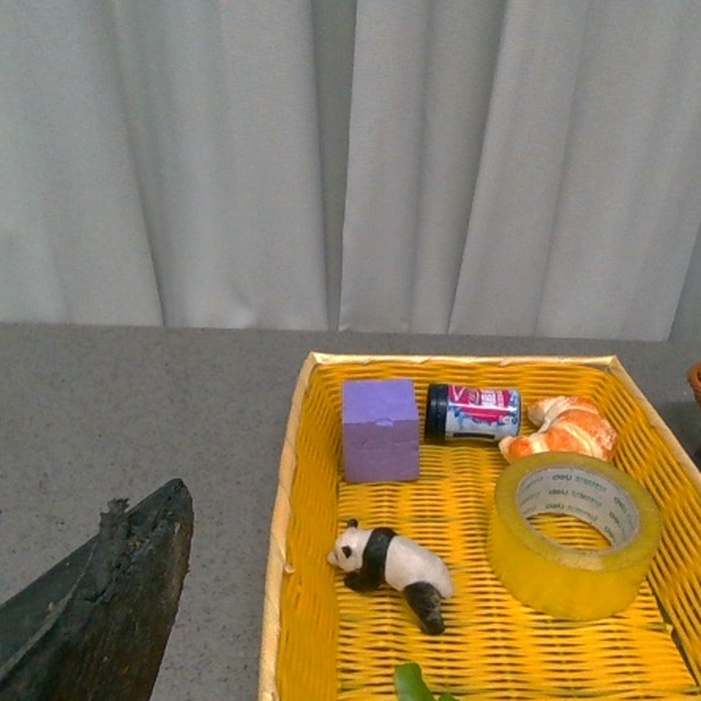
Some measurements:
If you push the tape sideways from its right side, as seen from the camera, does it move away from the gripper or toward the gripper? toward the gripper
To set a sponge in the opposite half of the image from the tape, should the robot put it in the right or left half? left
